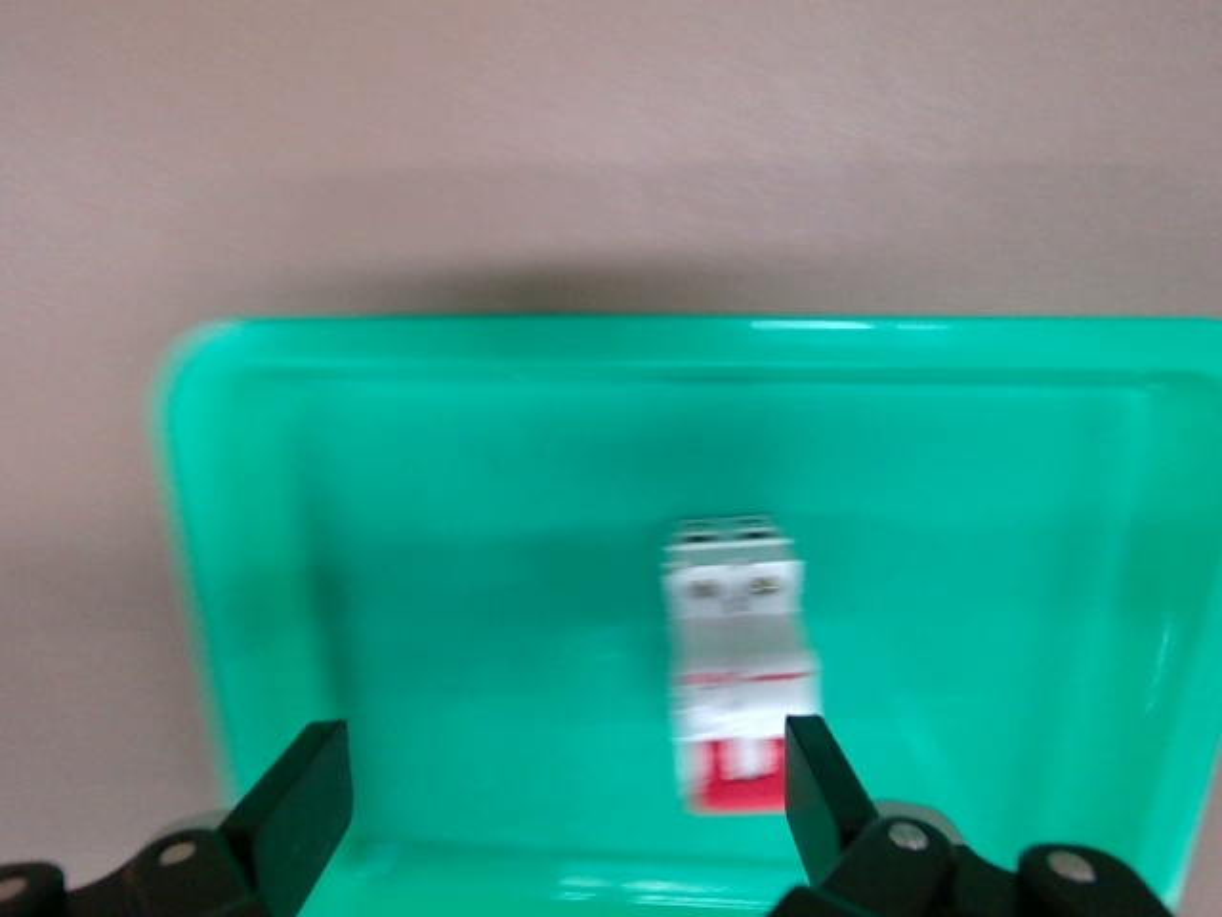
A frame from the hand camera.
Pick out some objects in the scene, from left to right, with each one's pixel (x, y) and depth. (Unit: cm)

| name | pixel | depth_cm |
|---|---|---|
| green plastic tray | [443, 539] | 25.8 |
| white circuit breaker | [743, 661] | 19.4 |

